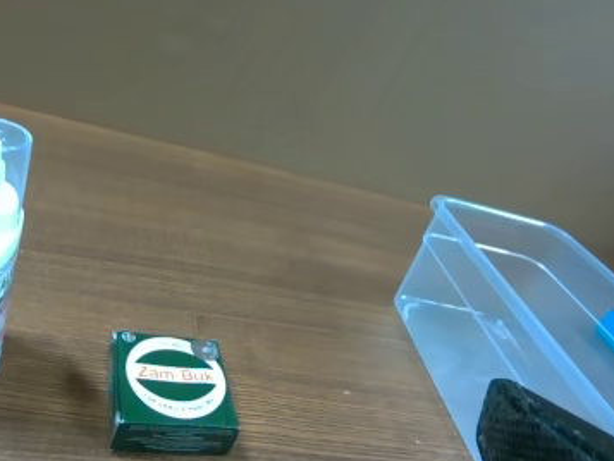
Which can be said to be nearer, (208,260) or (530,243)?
(208,260)

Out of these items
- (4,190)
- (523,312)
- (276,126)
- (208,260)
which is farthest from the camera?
(276,126)

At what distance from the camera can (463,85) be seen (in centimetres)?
64.9

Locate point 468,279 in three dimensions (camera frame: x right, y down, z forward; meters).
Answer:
(0.110, 0.034, 0.415)

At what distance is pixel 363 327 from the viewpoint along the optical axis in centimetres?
45.1

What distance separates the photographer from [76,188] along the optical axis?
460 millimetres

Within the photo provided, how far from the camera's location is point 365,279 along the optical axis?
51.9cm

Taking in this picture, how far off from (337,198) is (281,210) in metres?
0.100

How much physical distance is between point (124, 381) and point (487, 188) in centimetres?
56.8

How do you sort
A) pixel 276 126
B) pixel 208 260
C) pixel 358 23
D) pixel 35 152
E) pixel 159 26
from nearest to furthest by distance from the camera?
pixel 208 260
pixel 35 152
pixel 159 26
pixel 358 23
pixel 276 126

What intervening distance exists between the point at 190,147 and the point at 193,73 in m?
0.086

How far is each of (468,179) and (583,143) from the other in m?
0.140

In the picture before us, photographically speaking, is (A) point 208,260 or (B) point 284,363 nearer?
(B) point 284,363

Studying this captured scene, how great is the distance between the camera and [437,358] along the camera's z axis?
431 mm

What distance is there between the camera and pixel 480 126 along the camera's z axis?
68.2 cm

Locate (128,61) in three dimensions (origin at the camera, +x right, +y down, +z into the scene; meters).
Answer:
(-0.185, -0.176, 0.552)

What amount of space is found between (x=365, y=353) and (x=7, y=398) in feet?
0.815

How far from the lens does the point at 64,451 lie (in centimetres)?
26.0

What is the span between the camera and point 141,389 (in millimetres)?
278

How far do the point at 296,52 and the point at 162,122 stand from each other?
16.3 cm

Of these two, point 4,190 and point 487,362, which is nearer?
point 4,190

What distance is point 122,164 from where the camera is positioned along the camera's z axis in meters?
0.527

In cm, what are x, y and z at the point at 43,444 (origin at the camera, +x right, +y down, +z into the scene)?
(-12.8, 10.5, 25.8)
